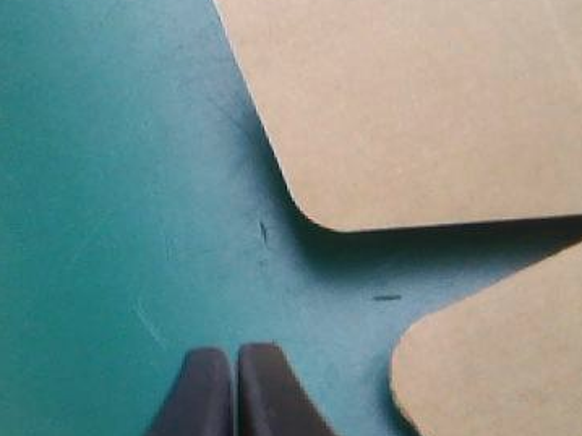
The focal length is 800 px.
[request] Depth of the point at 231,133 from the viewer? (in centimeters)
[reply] 32.0cm
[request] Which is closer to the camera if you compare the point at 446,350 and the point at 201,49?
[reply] the point at 446,350
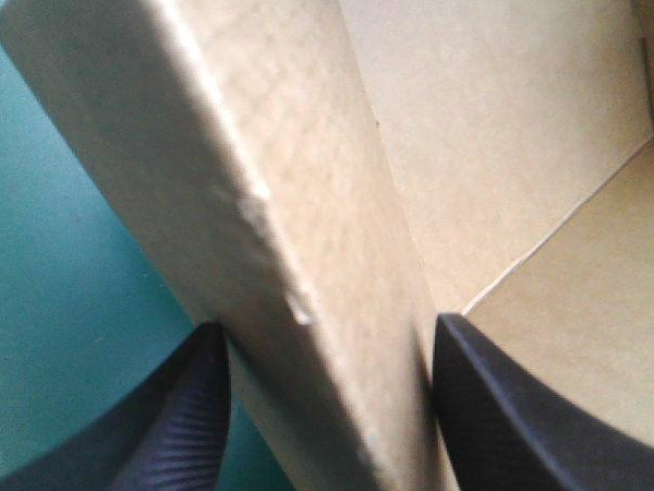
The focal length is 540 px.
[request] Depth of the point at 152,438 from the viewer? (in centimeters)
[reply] 7.6cm
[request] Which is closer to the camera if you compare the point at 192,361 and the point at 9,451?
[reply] the point at 192,361
